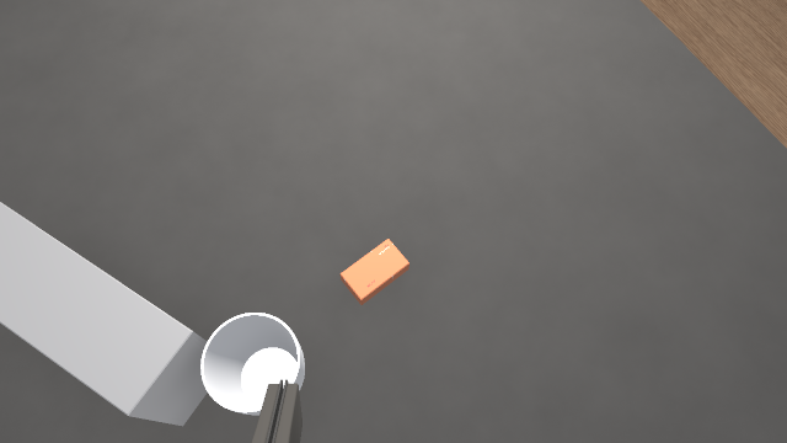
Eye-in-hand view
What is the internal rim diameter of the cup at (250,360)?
6.2 centimetres
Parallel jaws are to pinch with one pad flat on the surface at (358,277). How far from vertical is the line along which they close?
0 deg
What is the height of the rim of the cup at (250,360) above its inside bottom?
7.6 centimetres
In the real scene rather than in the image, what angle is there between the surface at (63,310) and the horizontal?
0 deg
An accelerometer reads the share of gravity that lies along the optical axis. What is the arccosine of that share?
24 deg
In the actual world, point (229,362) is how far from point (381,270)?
14.0 centimetres
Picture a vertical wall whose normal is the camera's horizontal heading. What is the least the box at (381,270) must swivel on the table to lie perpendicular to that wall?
47 deg
